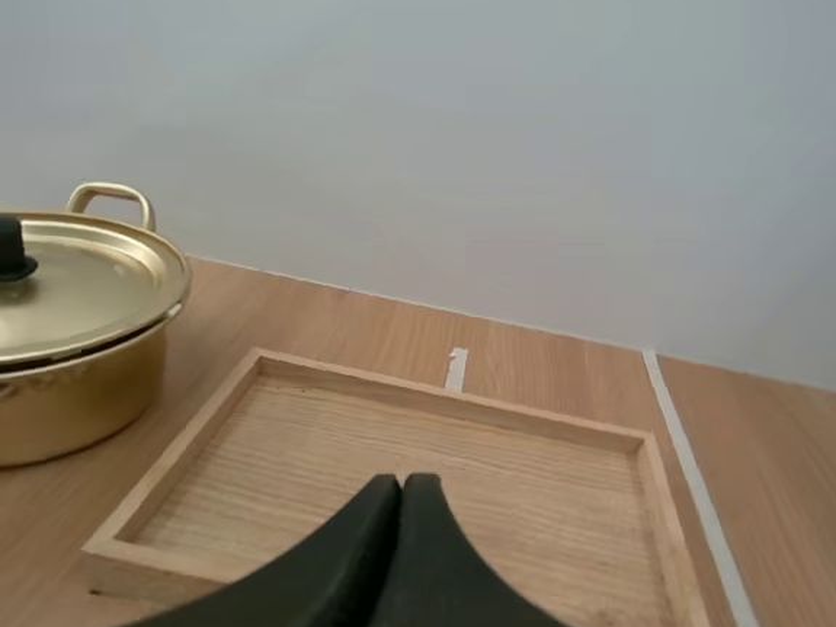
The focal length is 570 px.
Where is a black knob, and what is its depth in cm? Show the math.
Location: (18, 266)
Edges: (18, 221), (18, 280)
Size in the image = 280 - 221 = 59 px
Real size ≈ 2.8 cm
Depth = focal length × real size / size in the image = 570 × 2.8 / 59 = 27.1 cm
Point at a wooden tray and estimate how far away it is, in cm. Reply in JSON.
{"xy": [560, 499], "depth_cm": 31.4}
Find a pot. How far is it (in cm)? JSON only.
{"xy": [95, 288], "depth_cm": 29.2}
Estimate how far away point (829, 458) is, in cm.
41.3
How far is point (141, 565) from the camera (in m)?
0.219
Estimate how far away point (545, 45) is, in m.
0.390
